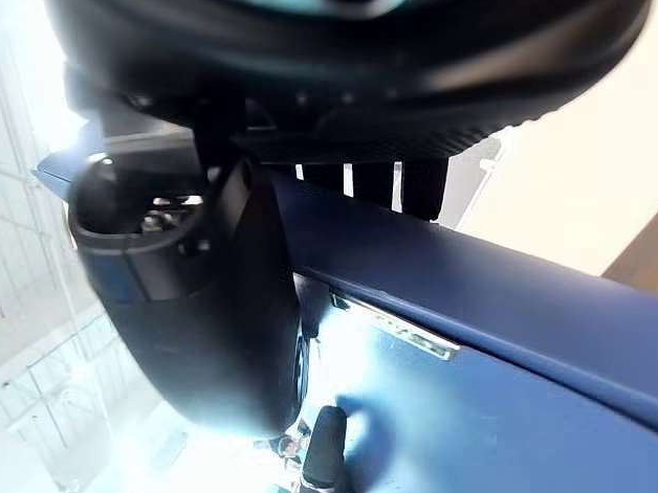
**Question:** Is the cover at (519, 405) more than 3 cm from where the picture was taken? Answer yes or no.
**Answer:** yes

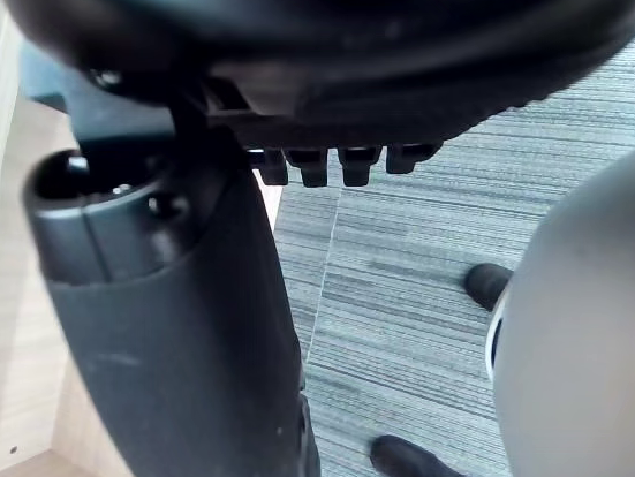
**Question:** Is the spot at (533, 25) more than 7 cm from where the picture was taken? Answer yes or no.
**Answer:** no

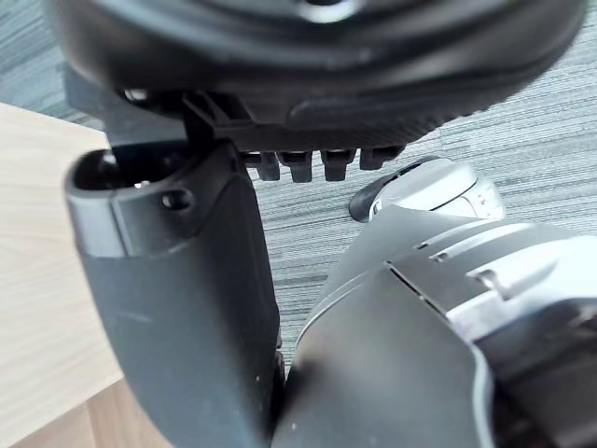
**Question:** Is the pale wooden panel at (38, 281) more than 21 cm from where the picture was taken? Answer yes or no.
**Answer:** yes

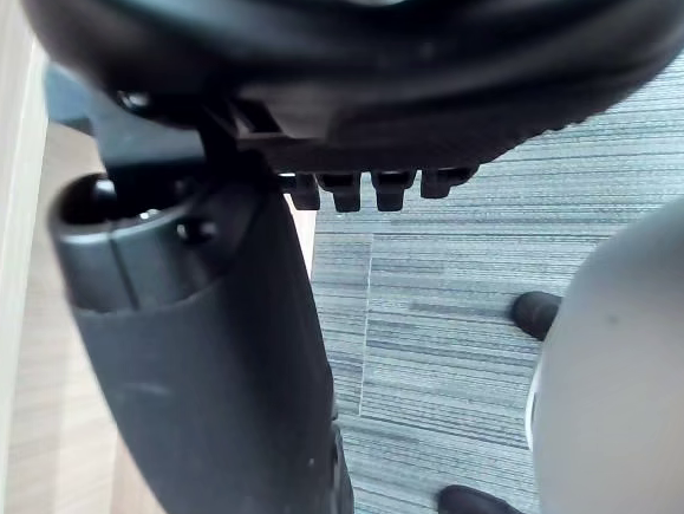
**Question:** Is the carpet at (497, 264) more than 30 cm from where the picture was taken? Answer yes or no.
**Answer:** yes

